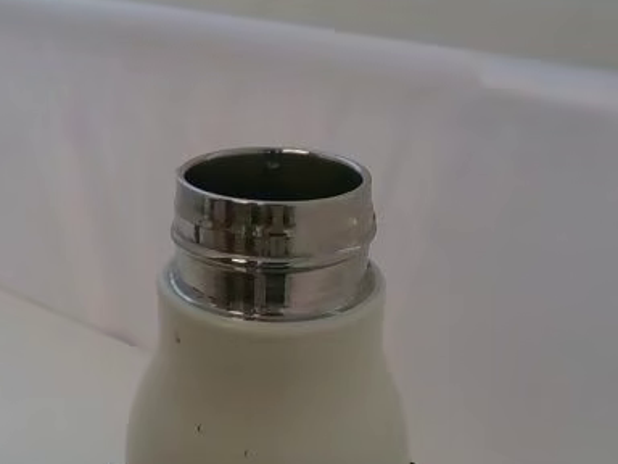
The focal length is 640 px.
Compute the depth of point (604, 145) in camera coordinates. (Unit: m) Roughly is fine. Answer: 0.39
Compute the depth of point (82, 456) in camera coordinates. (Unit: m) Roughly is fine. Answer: 0.43
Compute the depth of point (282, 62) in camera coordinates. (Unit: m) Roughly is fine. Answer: 0.46
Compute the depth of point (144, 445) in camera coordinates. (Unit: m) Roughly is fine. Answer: 0.13
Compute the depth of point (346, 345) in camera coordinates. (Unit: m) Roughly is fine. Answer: 0.12
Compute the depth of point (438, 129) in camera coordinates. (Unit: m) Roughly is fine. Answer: 0.42
